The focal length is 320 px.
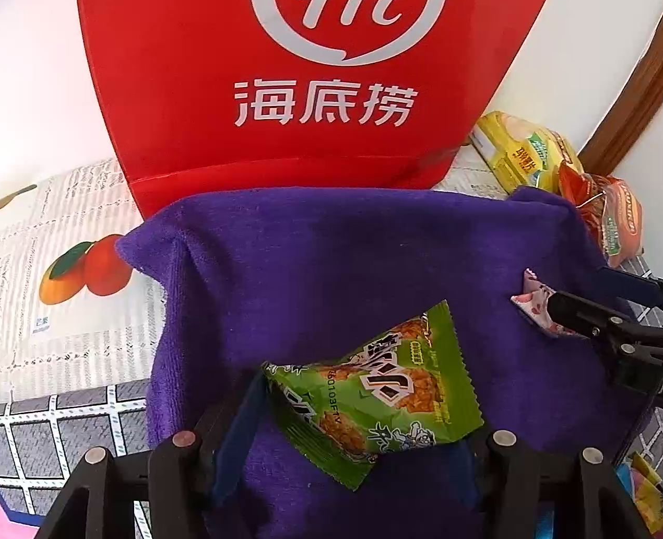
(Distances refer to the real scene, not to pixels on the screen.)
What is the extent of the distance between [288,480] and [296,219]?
0.142 m

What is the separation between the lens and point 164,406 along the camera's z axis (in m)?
0.112

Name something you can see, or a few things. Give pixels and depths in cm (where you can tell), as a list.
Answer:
- red paper bag (297,61): 12.4 cm
- fruit-print cloth (36,276)
- purple towel (329,265): 19.4 cm
- green snack packet (381,396): 8.7 cm

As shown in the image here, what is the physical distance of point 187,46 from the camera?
0.100m

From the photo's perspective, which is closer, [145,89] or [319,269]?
[145,89]

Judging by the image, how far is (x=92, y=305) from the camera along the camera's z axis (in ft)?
0.523

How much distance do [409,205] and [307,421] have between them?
0.150m

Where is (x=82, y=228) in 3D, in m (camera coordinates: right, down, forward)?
(-0.188, -0.035, 0.188)

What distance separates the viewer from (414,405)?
81 mm

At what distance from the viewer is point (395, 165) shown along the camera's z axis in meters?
0.202

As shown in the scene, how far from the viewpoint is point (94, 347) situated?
146 millimetres

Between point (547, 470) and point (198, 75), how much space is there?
18.8cm

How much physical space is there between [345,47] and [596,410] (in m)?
0.297

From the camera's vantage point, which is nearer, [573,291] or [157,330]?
[157,330]

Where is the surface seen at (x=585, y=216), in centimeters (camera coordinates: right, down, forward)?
(24.9, -5.8, 24.0)

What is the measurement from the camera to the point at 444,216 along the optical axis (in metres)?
0.212

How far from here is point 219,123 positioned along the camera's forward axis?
0.143 metres

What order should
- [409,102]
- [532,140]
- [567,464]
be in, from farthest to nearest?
[532,140] > [409,102] > [567,464]
